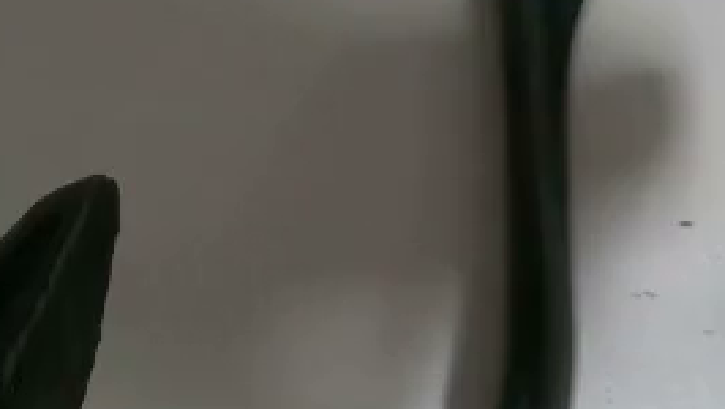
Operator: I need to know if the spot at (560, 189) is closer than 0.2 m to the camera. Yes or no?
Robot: Yes.
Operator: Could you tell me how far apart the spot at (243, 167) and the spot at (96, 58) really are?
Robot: About 34 mm.
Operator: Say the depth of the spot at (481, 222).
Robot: About 169 mm.
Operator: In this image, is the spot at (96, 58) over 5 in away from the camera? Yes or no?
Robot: Yes.
